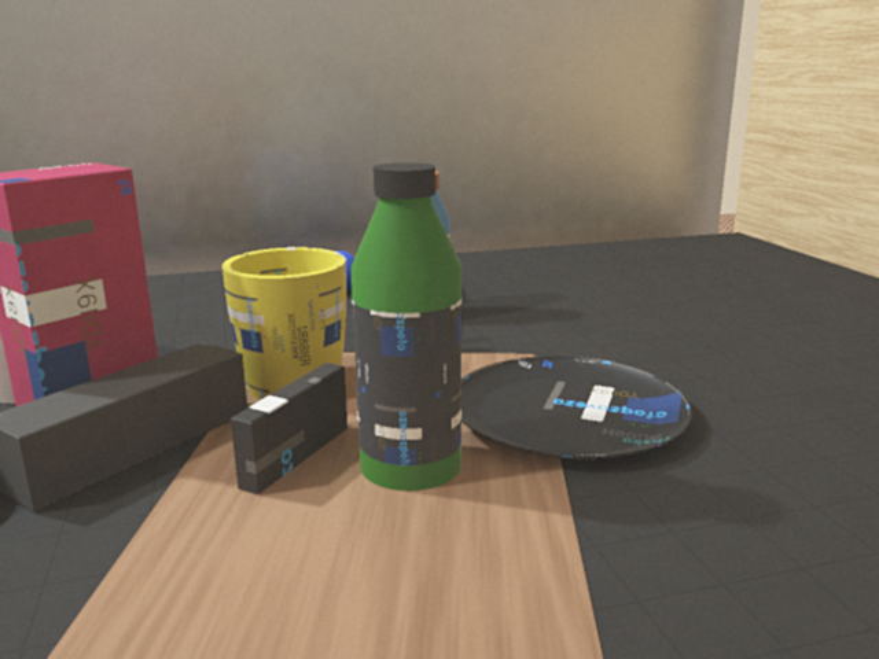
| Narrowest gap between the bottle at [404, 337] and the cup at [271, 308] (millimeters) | 73 |
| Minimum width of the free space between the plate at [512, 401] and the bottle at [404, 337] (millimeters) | 12 |
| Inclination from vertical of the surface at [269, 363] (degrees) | 8 |
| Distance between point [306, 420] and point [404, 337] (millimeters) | 91 |
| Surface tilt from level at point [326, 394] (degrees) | 90 |
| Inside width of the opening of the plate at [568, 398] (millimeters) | 144 |
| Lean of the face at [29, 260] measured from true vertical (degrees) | 0 |
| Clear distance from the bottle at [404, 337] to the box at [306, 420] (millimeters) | 27 |
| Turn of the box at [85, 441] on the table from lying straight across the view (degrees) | 54 |
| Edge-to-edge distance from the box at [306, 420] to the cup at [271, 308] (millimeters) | 33 |
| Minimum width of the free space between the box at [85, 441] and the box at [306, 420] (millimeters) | 55 |
